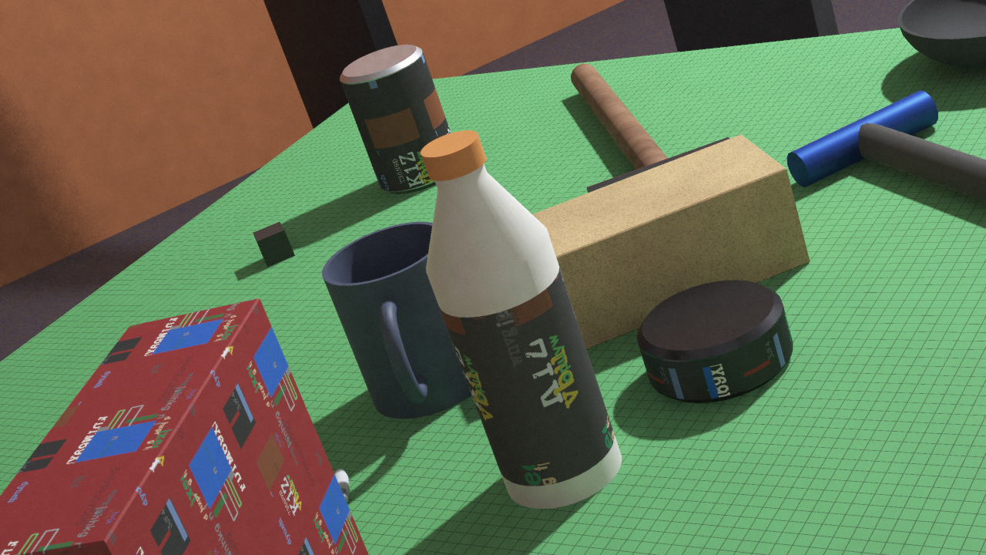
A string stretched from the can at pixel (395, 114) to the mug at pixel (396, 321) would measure 410 millimetres.
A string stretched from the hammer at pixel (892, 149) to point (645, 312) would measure 217 millimetres.
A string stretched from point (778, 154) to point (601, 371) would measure 294 millimetres.
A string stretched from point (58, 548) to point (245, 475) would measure 108 millimetres.
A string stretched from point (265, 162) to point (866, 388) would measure 3314 millimetres.
